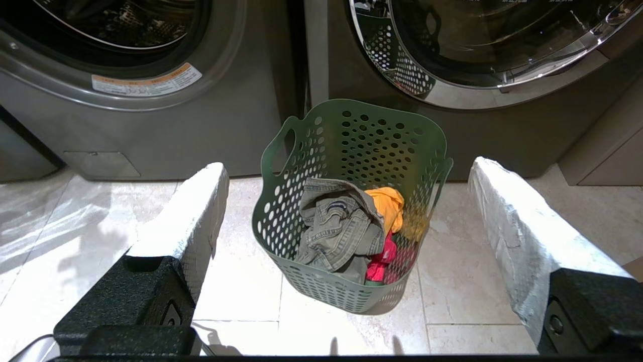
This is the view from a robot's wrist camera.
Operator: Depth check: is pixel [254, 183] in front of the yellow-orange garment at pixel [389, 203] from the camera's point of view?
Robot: no
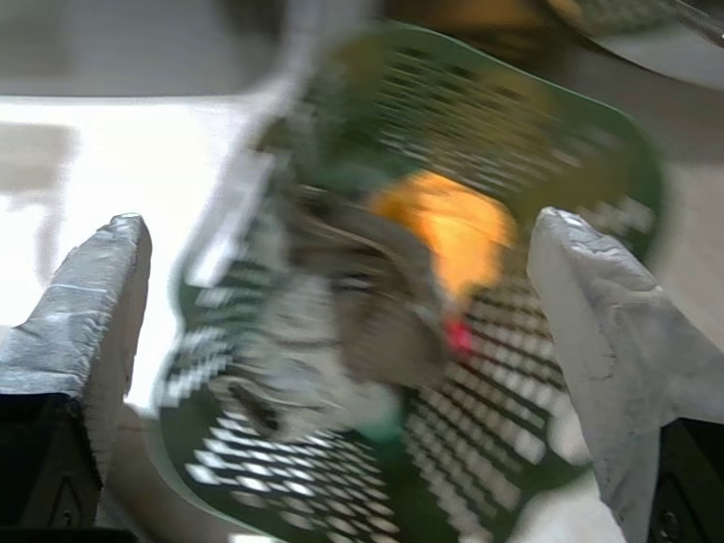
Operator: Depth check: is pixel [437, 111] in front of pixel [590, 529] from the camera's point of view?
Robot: yes
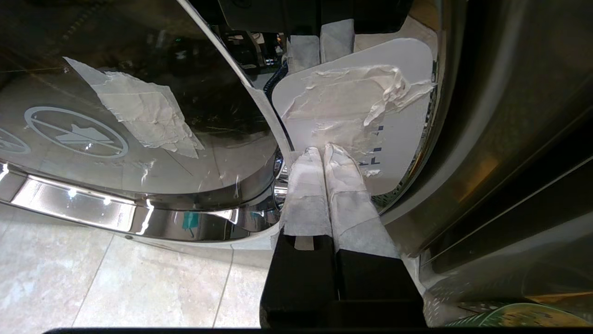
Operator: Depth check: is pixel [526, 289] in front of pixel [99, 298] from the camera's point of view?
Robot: yes
